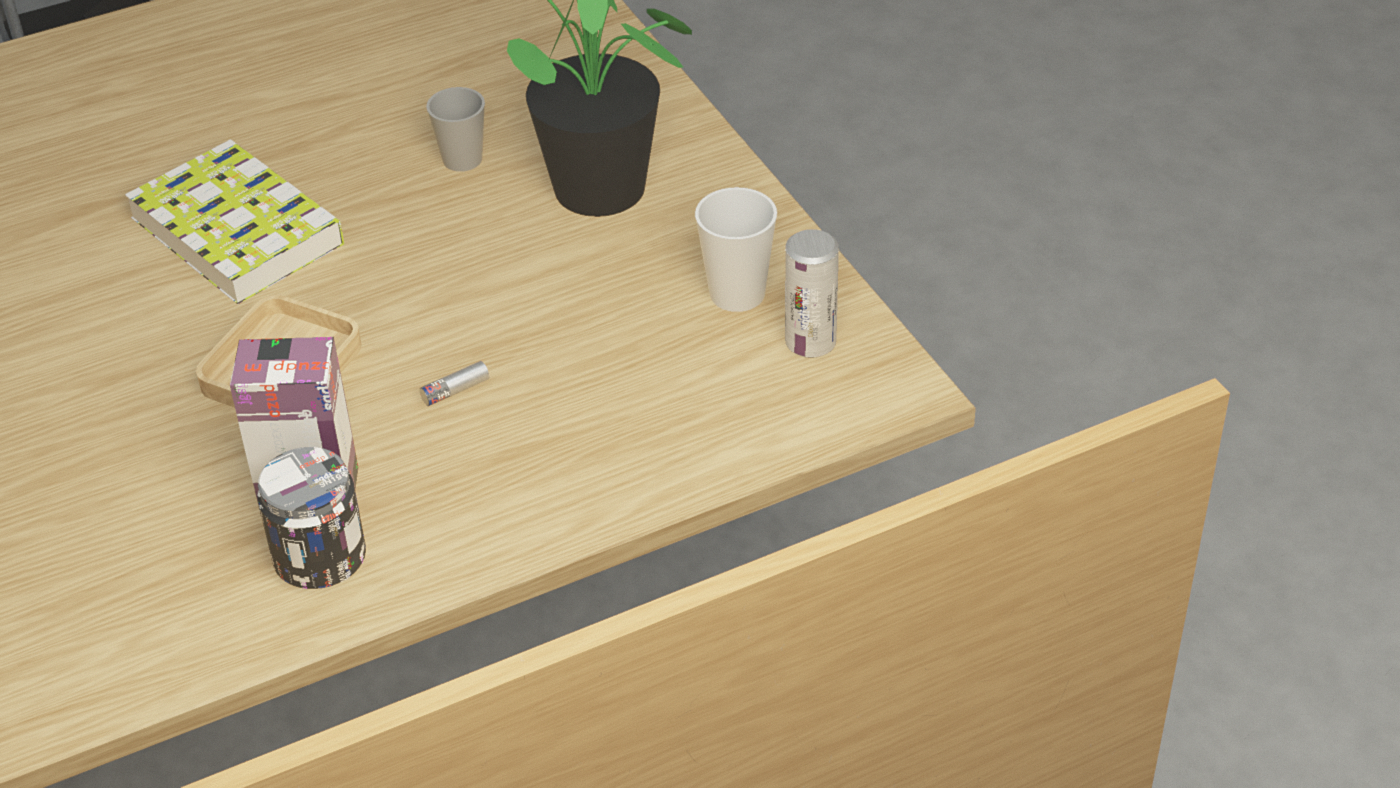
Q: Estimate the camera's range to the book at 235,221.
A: Approximately 7.8 feet.
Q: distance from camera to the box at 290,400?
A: Approximately 6.6 feet.
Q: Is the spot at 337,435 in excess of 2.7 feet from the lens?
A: Yes.
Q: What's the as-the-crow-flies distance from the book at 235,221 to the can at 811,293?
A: Approximately 2.1 feet.
